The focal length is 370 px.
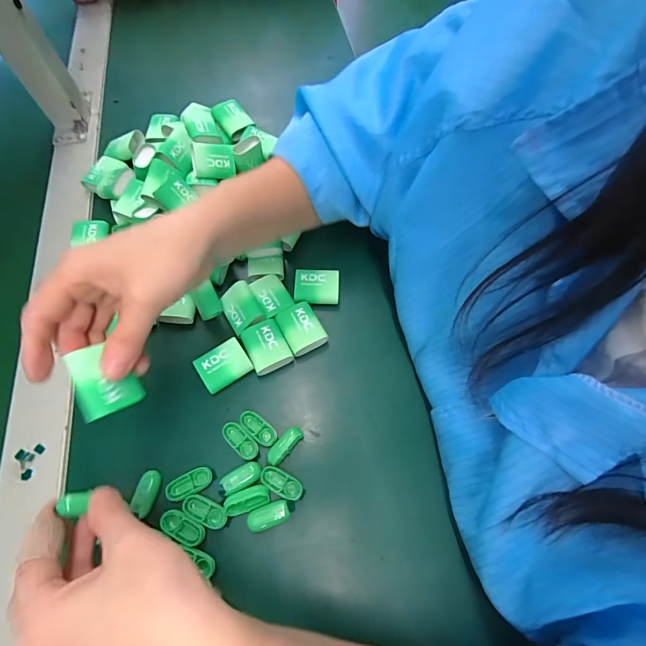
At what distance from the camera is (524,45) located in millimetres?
201

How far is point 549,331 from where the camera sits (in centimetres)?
22.6

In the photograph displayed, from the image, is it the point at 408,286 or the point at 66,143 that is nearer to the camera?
the point at 408,286

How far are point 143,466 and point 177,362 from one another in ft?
0.287

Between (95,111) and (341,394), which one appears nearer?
(341,394)

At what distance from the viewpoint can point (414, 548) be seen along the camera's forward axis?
287 mm

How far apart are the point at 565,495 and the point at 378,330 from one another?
19.4 centimetres

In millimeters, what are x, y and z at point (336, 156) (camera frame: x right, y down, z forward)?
(11, -135, 300)

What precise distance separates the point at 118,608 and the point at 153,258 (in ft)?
0.575

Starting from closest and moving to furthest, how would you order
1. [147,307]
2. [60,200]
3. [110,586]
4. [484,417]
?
[110,586] → [147,307] → [484,417] → [60,200]

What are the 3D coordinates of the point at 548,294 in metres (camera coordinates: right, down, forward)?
(0.133, -0.017, 0.219)

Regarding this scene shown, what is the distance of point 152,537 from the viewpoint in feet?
0.637

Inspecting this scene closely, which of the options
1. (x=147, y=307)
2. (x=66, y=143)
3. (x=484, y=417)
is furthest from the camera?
(x=66, y=143)

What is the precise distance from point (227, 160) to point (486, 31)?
0.862 feet

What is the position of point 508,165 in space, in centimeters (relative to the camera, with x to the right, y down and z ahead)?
(11.1, -9.4, 22.2)

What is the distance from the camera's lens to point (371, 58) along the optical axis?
31.0 centimetres

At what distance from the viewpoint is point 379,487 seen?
0.319m

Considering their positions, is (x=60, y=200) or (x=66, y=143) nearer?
(x=60, y=200)

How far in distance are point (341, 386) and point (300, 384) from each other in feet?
0.128

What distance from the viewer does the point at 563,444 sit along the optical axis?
19.6cm

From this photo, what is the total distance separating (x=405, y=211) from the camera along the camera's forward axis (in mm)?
271

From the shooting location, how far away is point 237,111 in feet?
1.400

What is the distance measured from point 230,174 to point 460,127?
0.852 ft
